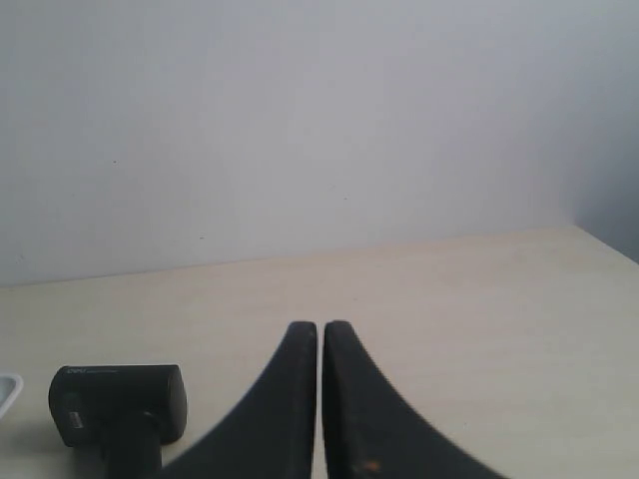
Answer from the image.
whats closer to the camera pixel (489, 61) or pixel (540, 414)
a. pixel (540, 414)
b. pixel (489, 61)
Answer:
a
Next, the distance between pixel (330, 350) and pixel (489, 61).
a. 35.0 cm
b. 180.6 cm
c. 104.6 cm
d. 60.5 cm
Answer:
d
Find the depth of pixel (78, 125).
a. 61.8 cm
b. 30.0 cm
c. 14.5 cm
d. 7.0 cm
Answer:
a
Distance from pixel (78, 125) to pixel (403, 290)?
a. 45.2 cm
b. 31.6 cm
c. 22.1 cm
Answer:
a
